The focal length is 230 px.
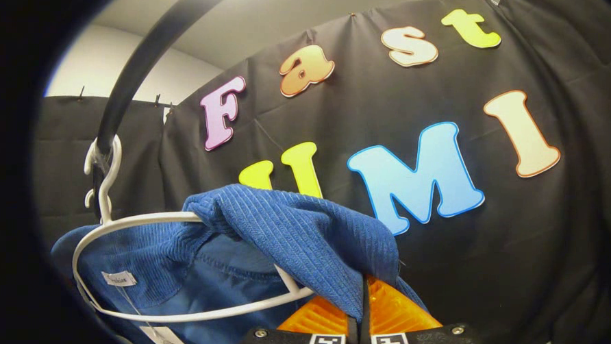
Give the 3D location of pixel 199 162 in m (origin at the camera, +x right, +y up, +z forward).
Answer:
(-0.489, 0.051, 0.922)

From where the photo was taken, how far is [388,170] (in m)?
0.58

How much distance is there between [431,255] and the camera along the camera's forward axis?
0.49m

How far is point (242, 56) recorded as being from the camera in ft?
7.25

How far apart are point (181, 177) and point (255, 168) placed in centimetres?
45.1

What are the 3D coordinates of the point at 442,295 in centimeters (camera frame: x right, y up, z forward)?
(36.8, -41.2, 44.7)

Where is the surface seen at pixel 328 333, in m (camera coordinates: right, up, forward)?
(0.004, -0.079, 0.071)

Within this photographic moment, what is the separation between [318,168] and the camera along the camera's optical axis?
67.9cm

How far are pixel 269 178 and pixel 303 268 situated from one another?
2.137 ft

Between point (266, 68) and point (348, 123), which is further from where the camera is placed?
point (266, 68)

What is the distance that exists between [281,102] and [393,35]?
51.3cm

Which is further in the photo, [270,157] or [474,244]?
[270,157]

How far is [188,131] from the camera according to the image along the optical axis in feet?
3.20

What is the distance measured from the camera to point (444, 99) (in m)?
0.53

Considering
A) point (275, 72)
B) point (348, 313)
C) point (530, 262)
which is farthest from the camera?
point (275, 72)

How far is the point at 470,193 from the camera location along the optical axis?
1.540ft

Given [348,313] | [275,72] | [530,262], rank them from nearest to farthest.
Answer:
1. [348,313]
2. [530,262]
3. [275,72]

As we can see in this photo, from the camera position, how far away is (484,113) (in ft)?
1.53

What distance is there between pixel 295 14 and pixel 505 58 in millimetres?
2043

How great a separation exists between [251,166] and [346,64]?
534 mm

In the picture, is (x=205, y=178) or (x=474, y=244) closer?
(x=474, y=244)

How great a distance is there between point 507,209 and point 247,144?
0.90m

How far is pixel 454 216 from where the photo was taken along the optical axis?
0.48 metres
